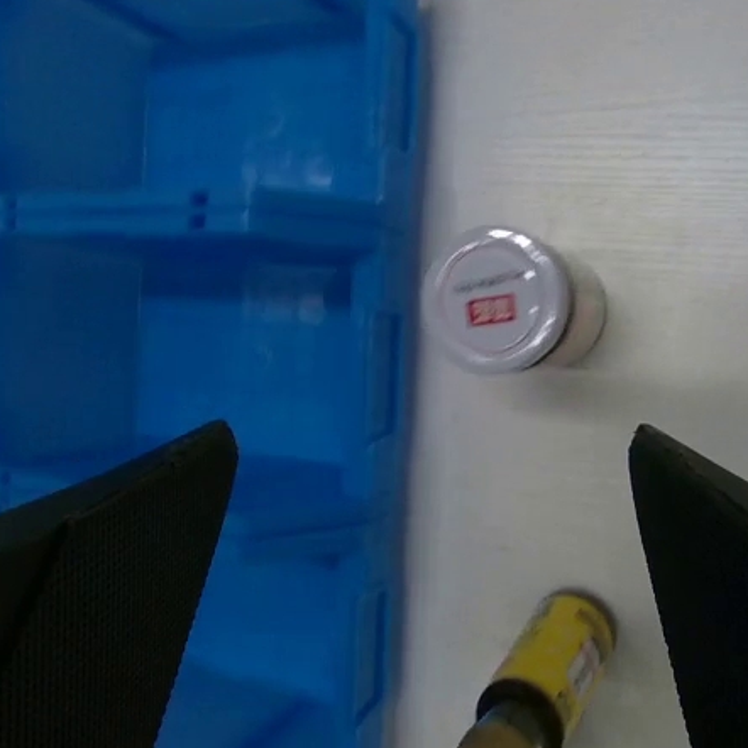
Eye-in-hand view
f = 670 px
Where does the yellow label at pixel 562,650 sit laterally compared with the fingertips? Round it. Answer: right 5 cm
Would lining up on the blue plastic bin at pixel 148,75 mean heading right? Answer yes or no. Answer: no
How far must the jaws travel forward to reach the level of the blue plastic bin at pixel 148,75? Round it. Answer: 36 cm
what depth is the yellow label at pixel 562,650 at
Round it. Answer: 29 cm
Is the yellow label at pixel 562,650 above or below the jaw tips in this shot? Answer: below
